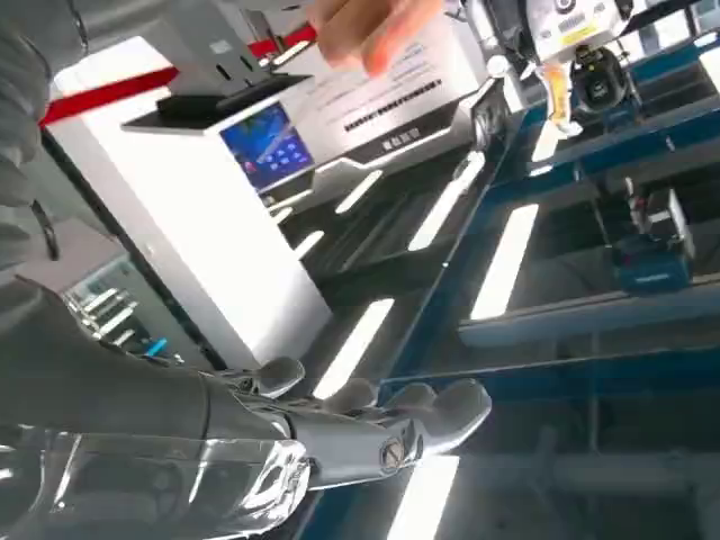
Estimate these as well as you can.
Hey, which is nearer the camera, the spot at pixel (334, 105) or the spot at pixel (189, 59)?

Looking at the spot at pixel (334, 105) and the spot at pixel (189, 59), the camera sits closer to the spot at pixel (189, 59).

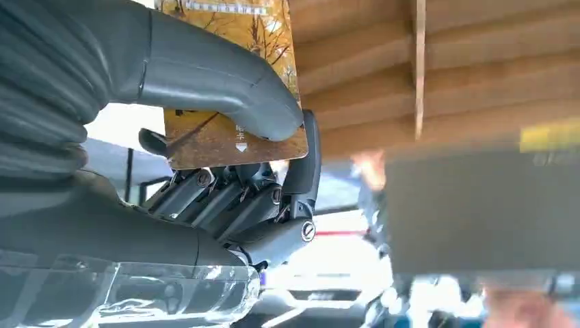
Hey, which is nearer the camera, the spot at pixel (104, 169) or the spot at pixel (106, 117)?

Looking at the spot at pixel (104, 169) and the spot at pixel (106, 117), the camera sits closer to the spot at pixel (106, 117).

